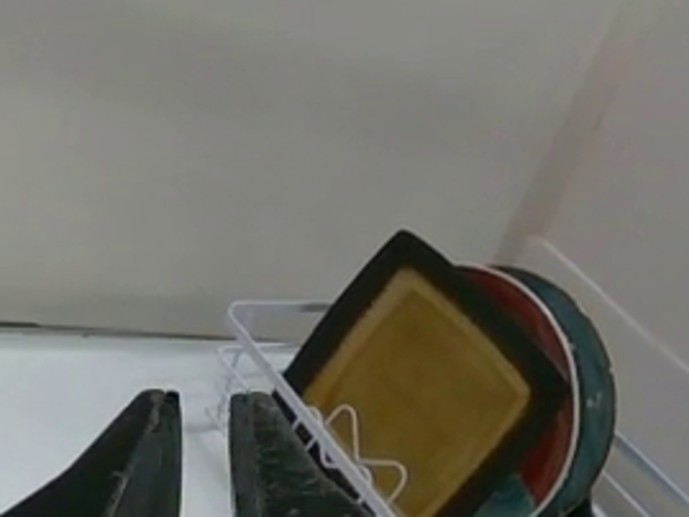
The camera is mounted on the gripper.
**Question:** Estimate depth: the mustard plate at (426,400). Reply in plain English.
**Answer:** 738 millimeters.

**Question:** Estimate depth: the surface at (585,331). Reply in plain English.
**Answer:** 747 millimeters.

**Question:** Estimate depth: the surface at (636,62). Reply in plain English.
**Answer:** 1054 millimeters.

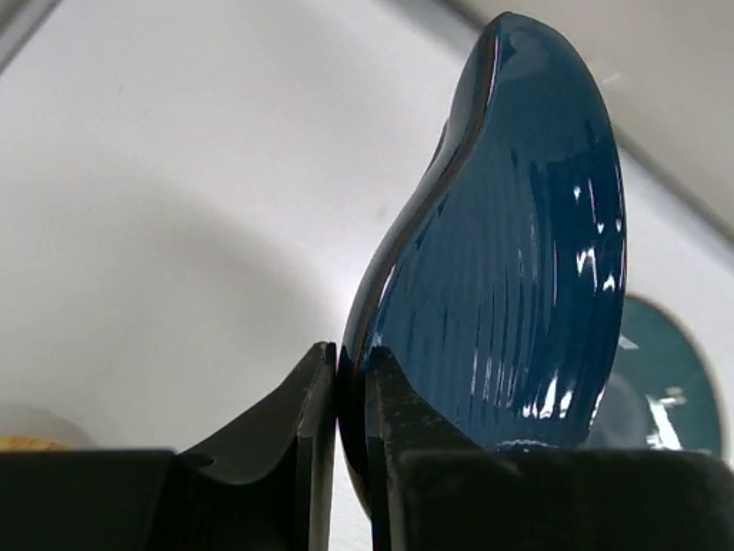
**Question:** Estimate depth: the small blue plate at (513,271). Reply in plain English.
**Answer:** 179 millimeters.

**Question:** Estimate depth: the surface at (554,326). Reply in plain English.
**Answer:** 191 millimeters.

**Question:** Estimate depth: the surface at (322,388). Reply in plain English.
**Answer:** 108 millimeters.

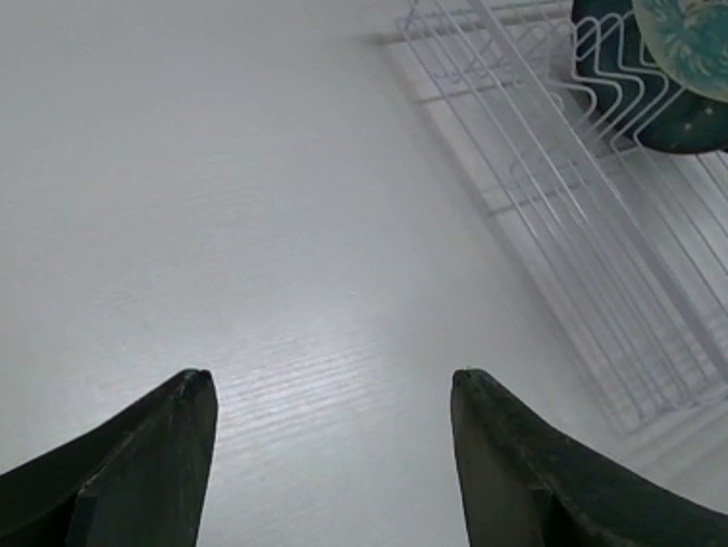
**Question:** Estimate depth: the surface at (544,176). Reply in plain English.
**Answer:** 627 millimeters.

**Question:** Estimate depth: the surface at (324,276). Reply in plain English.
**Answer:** 500 millimeters.

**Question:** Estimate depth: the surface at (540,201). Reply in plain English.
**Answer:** 611 millimeters.

